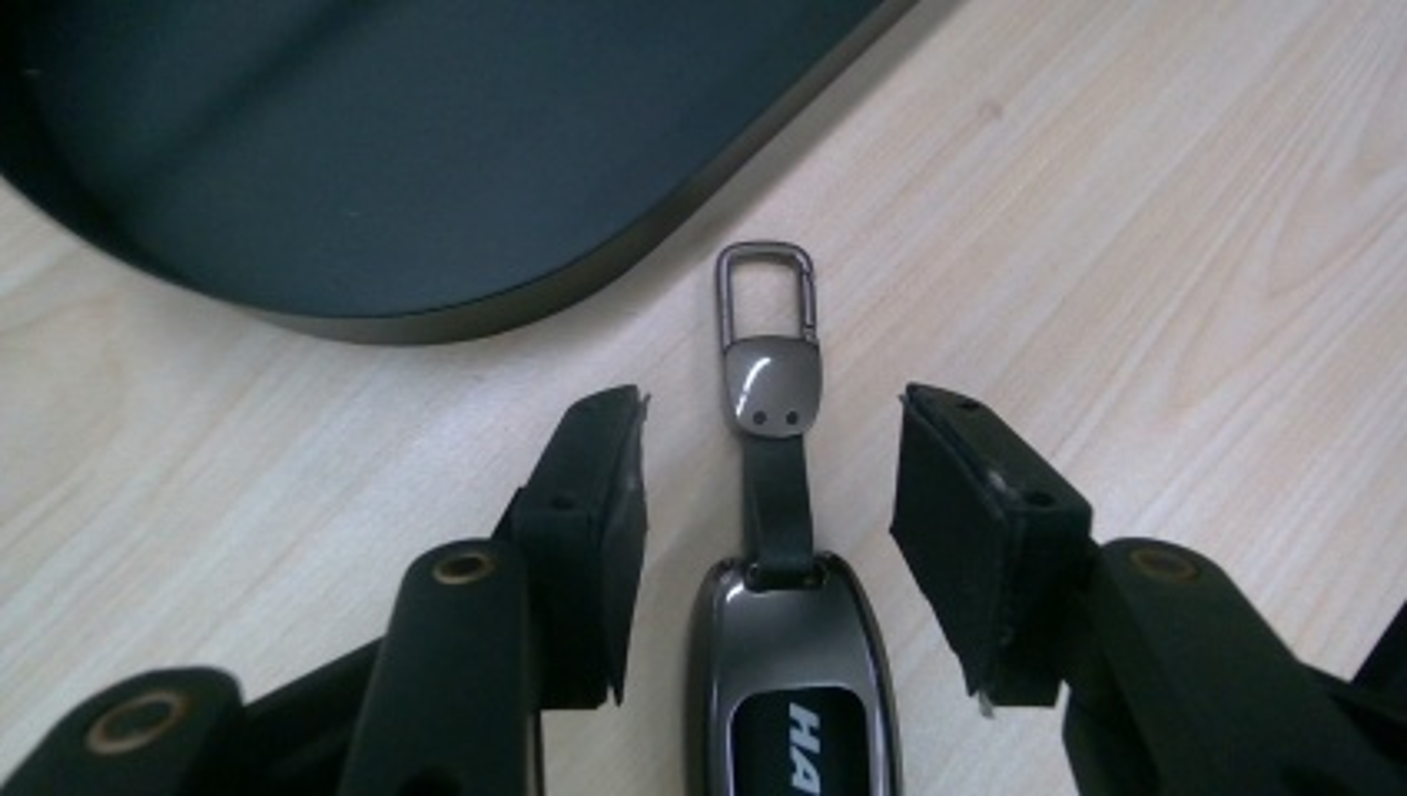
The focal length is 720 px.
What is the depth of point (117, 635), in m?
0.136
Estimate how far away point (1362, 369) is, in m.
0.176
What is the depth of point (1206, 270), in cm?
17.4
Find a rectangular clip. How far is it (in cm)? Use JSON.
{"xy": [764, 293], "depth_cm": 15.9}
